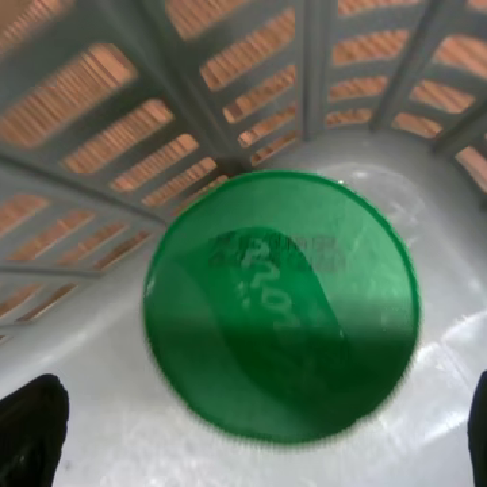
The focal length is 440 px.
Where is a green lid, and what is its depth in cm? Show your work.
Location: (283, 298)
Edge pixels: (203, 197), (361, 417)
Size in the image = √((361 − 203)² + (417 − 197)²) = 271 px
Physical size ≈ 6.4 cm
Distance from the camera = focal length × physical size ÷ size in the image = 440 × 6.4 ÷ 271 = 10.4 cm
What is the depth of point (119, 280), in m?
0.185
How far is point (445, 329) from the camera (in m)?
0.182
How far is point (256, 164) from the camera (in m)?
0.165
